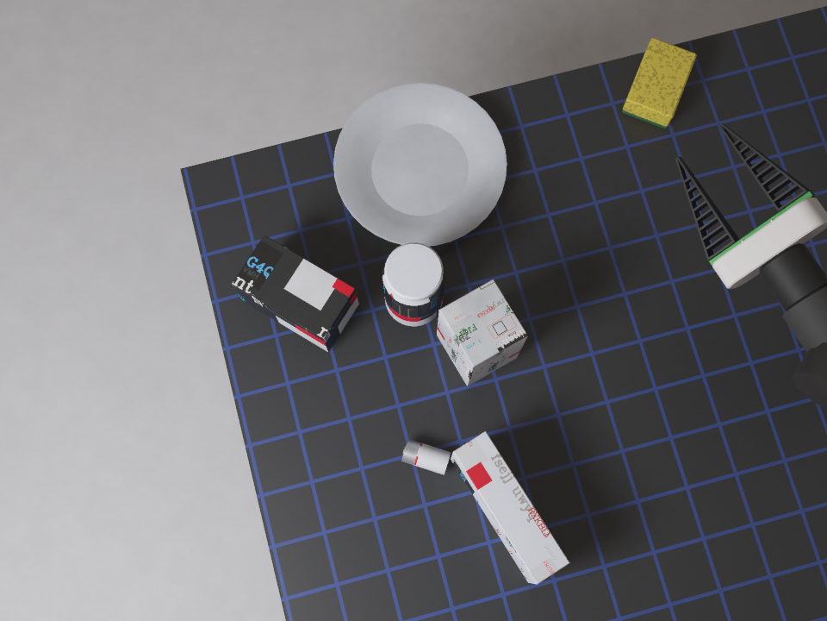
Distance from pixel (481, 86) to pixel (444, 320), in meters? Leave out the unit.
Answer: 1.04
Find the distance between the plate at (419, 164) and the camera. (Unit: meters) Leave out the unit.
Answer: 1.30
Depth of the box at (480, 332) from the viewer, in meters? Leave out the unit.
Answer: 1.12
please estimate depth for the sponge at (659, 83)
(Unit: meters) Leave out the unit.
Answer: 1.29
Give me the depth of the jar at (413, 284). (Unit: meters) Leave out the unit.
Answer: 1.14
Who is nearer to the camera, pixel (481, 86) or pixel (434, 291)?
Answer: pixel (434, 291)
How far off is pixel (444, 320) from whoever took this picture, in meters? Leave out the unit.
Answer: 1.14
